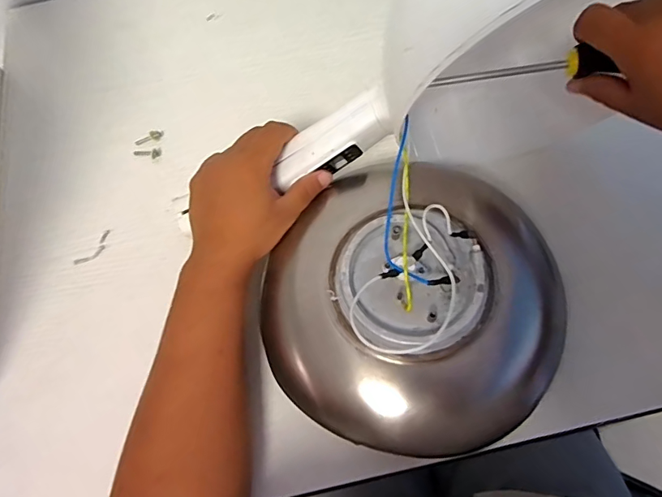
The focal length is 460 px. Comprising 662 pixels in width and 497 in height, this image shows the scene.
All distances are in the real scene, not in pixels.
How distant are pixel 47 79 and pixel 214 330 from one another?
1.311ft

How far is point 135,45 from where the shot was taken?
0.54 meters

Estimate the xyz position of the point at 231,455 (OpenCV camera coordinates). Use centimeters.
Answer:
(-6.6, 13.7, 30.8)

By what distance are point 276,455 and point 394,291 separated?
158 millimetres

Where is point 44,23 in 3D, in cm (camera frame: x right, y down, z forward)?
(-34.0, -26.6, 54.8)

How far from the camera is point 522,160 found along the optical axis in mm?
447

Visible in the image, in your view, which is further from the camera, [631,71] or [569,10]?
[569,10]

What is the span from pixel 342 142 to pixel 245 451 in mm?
237

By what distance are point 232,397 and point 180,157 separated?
0.27 metres

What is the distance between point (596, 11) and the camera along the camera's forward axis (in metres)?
0.29

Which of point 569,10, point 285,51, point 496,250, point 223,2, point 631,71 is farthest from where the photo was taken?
point 223,2

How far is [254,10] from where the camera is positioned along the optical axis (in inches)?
20.98

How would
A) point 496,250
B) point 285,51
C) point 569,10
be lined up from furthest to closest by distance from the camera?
point 285,51 → point 569,10 → point 496,250

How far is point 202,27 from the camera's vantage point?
0.54m

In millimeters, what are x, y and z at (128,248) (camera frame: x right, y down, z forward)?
(-191, 0, 436)

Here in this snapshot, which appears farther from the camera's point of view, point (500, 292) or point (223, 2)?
point (223, 2)

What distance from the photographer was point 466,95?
0.45m

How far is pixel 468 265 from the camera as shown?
32.5 centimetres

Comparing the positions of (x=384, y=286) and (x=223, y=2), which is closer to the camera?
(x=384, y=286)

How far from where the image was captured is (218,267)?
1.095ft

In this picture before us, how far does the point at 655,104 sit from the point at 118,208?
1.464ft

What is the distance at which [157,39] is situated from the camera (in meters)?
0.54

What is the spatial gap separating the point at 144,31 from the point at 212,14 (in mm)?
83
